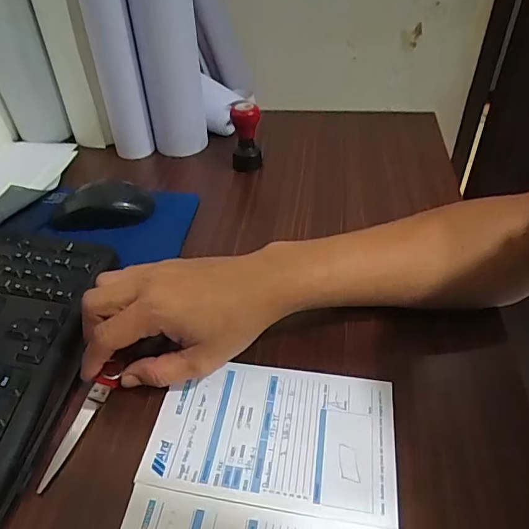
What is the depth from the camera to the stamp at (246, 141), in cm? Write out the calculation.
Edge pixels: (244, 101), (247, 172)
Real size across the view: about 8.6 cm
Size in the image = sqrt((247 - 244)^2 + (172 - 101)^2) = 71 px
Focal length: about 470 px
Distance = focal length * real size / size in the image = 470 * 8.6 / 71 = 56.9 cm
